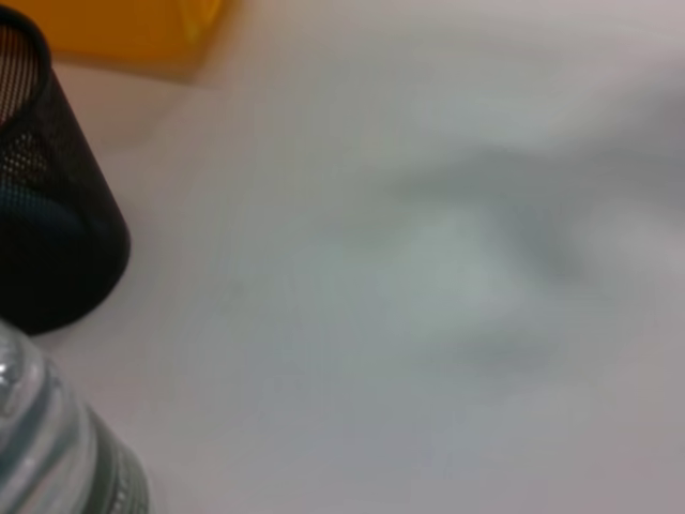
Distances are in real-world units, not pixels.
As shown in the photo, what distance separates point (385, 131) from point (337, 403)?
0.150m

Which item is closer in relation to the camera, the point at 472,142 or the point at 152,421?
the point at 152,421

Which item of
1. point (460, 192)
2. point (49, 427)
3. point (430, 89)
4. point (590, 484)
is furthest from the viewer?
point (430, 89)

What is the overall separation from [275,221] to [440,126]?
102 millimetres

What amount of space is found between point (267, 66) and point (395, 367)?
0.636ft

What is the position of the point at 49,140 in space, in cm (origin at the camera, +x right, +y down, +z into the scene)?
(-9.5, -4.0, 21.8)

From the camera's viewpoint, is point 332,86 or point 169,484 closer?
point 169,484

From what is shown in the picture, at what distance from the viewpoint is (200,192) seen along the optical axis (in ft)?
1.035

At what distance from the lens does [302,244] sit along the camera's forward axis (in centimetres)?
29.7

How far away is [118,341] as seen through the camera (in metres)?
0.271

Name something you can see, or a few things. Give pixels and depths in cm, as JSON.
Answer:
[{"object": "bottle", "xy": [60, 450], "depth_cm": 14.5}, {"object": "yellow trash can", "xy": [118, 27], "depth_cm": 33.8}, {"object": "pen holder", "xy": [49, 224], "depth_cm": 23.4}]

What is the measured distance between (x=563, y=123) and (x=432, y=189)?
0.269ft

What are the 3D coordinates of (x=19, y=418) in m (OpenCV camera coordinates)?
(-0.062, 0.031, 0.130)

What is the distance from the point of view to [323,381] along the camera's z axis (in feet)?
0.849

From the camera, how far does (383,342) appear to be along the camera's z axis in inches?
10.57

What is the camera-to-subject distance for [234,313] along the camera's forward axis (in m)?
0.277

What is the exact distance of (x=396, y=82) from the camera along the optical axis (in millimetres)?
358

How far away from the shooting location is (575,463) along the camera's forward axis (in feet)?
0.789
